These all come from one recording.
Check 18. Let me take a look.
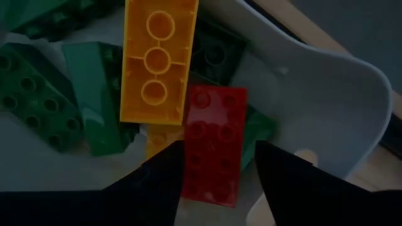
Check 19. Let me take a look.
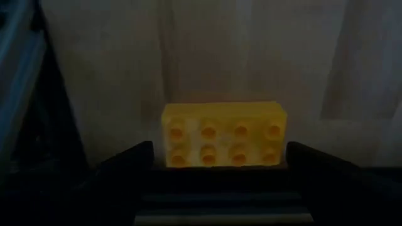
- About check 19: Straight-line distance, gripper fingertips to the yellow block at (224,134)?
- 0.9 cm
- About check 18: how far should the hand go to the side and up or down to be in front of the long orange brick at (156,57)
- left: 3.3 cm and up: 4.7 cm
